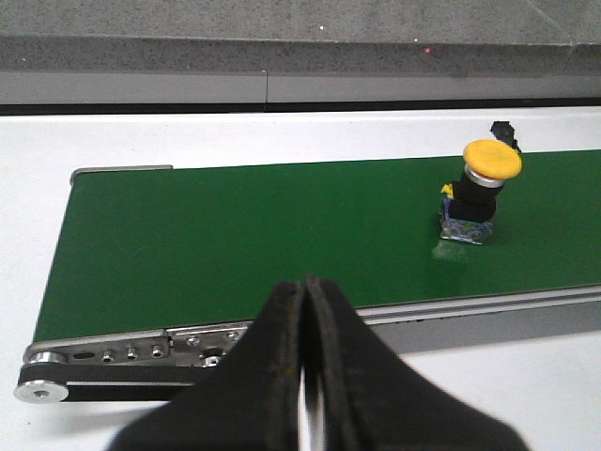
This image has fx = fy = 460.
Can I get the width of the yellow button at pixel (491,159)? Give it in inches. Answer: I'd say 1.5 in.
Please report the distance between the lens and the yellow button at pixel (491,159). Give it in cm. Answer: Depth: 31.7 cm.
